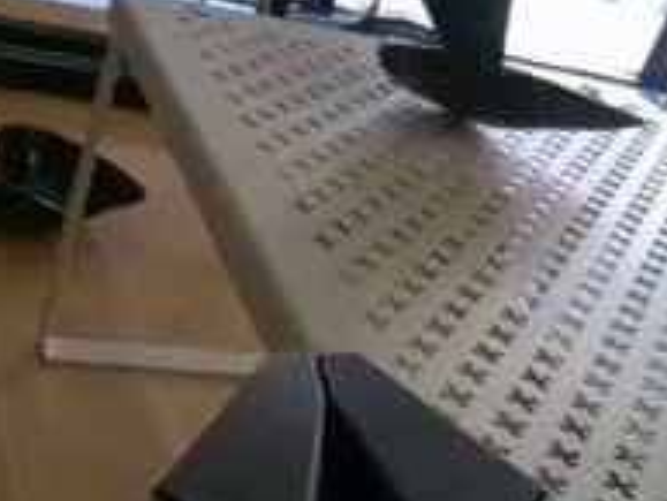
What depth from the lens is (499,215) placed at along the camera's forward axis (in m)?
0.31

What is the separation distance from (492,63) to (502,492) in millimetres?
312

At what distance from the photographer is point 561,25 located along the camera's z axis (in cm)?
382.7

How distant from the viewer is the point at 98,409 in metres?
0.43

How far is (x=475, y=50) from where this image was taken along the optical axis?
0.37m

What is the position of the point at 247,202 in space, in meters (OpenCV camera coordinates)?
(-0.021, -0.012, 0.266)

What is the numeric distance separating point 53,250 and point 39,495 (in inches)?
6.46

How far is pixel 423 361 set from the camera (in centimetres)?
22.8

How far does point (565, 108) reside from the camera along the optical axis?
0.40 metres

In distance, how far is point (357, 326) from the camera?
23.3 centimetres

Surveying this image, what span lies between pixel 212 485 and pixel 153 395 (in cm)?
38.3

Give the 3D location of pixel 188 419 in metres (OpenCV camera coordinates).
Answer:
(-0.059, 0.067, 0.443)

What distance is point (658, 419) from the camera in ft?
0.78

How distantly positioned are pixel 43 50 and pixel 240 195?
0.46m

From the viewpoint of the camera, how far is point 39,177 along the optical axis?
1.762 feet

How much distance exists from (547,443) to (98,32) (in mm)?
605

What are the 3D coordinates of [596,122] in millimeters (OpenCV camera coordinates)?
(92, -46, 406)

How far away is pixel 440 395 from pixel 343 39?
21.1 cm
